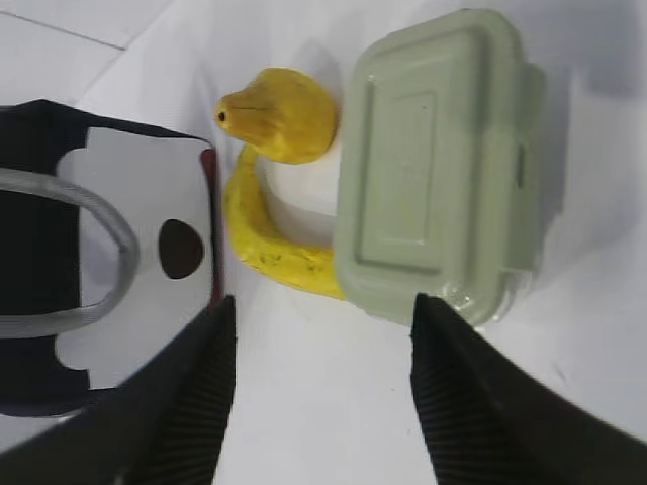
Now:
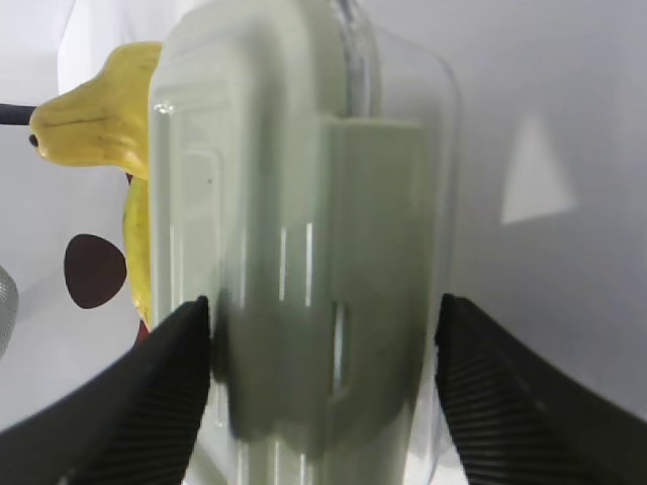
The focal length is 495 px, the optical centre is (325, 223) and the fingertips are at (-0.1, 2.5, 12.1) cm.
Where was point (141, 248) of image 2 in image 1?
[247, 218]
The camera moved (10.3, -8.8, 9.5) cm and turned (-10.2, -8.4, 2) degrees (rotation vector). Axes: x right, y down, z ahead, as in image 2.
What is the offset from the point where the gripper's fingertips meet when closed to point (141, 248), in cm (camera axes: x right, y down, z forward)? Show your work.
Same point in image 1: (247, 218)
Lens distortion: small
Without the rotation = (247, 218) rotated by (10.2, 8.4, -2) degrees = (318, 131)
Parallax in x = 318 - 141 = 177 px
Pixels from centre = 318 - 325 = -7 px
Depth = (focal length * move right - pixels from centre * move ahead) / parallax = (495 * 10.3 - (-7) * 9.5) / 177 = (5098.5 - (-66.5)) / 177 = 5165 / 177 = 29.2 cm
Right of the camera = (x - centre x) * depth / focal length = (141 - 325) * 29.2 / 495 = -10.9 cm
Down from the camera = (y - centre y) * depth / focal length = (248 - 223) * 29.2 / 495 = 1.5 cm
From the fingertips = (right, down, depth) - fingertips = (-10.9, 1.5, 29.2) - (-0.1, 2.5, 12.1) = (-10.8, -1.0, 17.1) cm
Is that point where the fingertips would close? no
